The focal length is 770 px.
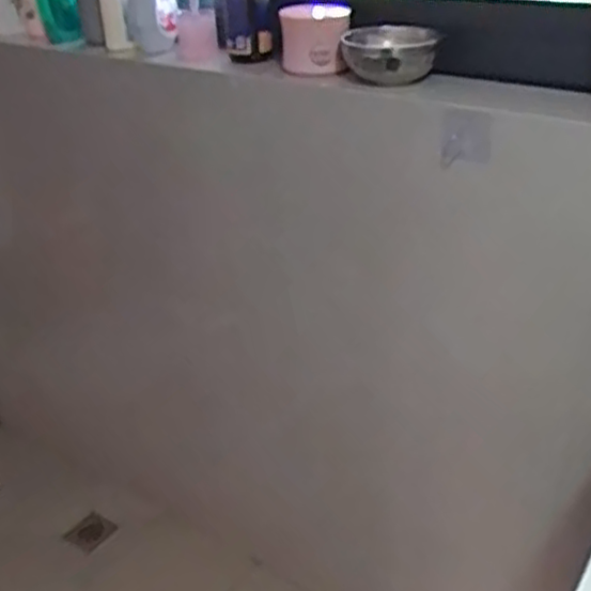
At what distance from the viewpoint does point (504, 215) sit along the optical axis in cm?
110.7

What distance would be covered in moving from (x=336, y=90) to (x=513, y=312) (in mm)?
449

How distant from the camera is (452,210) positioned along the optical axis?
110.5 centimetres

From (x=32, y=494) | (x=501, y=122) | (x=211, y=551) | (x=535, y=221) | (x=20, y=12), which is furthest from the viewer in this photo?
(x=32, y=494)

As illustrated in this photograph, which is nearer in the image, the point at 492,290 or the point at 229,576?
the point at 492,290

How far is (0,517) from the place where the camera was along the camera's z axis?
5.910 feet

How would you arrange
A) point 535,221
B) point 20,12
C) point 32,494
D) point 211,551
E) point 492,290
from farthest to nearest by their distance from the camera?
point 32,494 > point 211,551 > point 20,12 > point 492,290 > point 535,221

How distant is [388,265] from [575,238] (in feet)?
1.166

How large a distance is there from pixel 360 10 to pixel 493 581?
93.1 cm

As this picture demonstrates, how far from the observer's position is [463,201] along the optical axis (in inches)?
42.99

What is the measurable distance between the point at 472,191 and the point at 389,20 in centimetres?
27.7

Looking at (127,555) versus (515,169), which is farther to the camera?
(127,555)

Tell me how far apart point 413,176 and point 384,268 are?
12.24 inches

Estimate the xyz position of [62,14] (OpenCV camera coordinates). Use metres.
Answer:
(-0.420, -0.508, 1.386)

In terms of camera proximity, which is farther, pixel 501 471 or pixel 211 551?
pixel 211 551

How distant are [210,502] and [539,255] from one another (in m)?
0.969

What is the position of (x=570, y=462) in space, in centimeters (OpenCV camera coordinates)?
(43.7, 26.5, 121.8)

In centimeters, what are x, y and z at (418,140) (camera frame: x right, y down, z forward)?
(16.6, -21.0, 103.0)

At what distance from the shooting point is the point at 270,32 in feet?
3.954

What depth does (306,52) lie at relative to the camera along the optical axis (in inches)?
44.79

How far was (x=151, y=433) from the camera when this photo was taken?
6.175 feet

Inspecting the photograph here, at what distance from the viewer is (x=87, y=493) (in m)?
1.802

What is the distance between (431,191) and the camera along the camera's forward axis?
1.085 m
